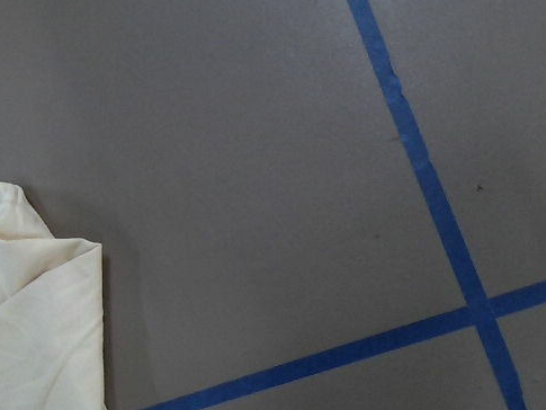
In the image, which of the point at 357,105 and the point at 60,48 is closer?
the point at 357,105

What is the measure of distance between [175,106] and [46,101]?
0.09m

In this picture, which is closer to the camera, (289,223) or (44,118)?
(289,223)

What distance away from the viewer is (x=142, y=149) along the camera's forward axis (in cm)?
30.7

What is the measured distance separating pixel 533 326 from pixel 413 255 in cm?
6.4

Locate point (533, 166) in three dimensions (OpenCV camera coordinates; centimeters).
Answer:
(12.7, -1.9, 26.1)

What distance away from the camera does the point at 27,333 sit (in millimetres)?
290

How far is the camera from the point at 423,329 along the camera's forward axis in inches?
10.33

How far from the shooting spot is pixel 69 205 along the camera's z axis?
12.32 inches

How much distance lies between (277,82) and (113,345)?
17.7 cm

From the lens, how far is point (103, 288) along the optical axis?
0.30m

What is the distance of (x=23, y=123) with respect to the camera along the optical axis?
1.073 ft

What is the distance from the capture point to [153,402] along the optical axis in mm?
286

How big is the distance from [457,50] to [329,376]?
0.18m

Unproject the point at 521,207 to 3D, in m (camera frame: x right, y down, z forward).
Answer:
(0.121, 0.002, 0.260)

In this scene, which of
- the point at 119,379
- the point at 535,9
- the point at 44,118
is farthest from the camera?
the point at 44,118

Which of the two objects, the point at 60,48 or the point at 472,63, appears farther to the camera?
the point at 60,48

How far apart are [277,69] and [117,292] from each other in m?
0.16

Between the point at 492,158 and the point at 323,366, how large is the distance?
0.445ft

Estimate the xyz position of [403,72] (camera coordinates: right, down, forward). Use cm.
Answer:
(6.8, -6.9, 28.0)

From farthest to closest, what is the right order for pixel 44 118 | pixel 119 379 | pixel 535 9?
pixel 44 118, pixel 119 379, pixel 535 9

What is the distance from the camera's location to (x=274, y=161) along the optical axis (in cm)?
28.9

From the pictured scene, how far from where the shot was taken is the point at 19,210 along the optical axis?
0.944 feet
